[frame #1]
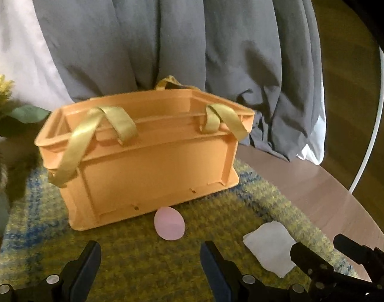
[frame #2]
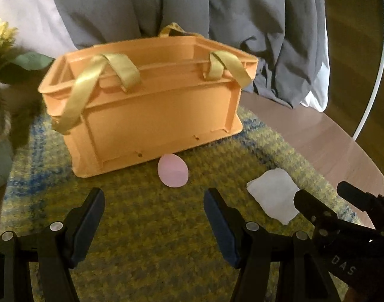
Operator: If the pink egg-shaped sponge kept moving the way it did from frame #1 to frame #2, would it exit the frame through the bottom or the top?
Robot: the top
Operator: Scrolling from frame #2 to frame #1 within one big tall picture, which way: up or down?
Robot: up
